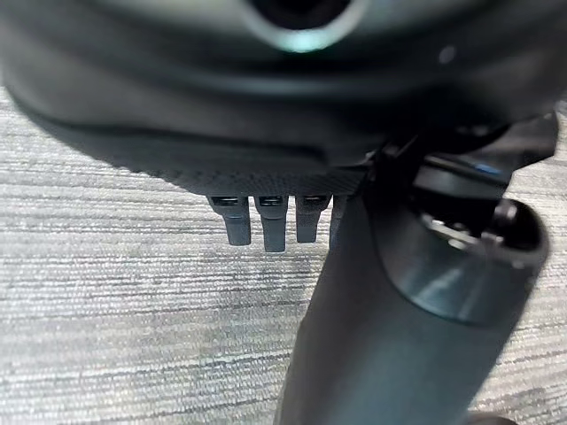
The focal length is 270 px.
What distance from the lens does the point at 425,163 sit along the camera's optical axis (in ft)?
0.199

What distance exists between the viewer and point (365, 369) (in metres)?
0.065

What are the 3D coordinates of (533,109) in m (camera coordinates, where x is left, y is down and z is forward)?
(-0.048, -0.023, 0.055)

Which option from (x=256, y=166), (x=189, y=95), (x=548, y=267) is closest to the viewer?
(x=189, y=95)

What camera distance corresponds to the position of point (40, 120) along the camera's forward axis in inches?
2.22

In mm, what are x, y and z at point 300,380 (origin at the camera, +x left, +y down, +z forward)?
(-1, 48, 82)

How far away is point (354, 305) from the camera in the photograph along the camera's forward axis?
67 millimetres

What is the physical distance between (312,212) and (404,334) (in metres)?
0.079

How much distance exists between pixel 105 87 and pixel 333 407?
3.49 inches

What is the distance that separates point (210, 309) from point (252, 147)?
0.494 feet

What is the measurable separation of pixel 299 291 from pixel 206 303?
0.216 feet

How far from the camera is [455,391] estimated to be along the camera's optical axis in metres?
0.061

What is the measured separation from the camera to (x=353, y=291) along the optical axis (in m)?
0.067

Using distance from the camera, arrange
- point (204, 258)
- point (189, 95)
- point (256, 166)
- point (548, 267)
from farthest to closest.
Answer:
point (548, 267), point (204, 258), point (256, 166), point (189, 95)

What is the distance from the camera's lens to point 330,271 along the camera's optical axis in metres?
0.078

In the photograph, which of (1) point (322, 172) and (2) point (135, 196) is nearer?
(1) point (322, 172)

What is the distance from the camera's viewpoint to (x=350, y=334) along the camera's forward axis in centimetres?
6.8

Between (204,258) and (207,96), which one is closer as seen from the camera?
(207,96)

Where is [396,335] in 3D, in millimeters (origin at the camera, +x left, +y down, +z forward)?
(-23, 25, 61)

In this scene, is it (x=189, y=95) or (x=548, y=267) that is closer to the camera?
(x=189, y=95)

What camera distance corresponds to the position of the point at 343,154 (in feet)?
0.224

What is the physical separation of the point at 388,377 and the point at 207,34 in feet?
0.253
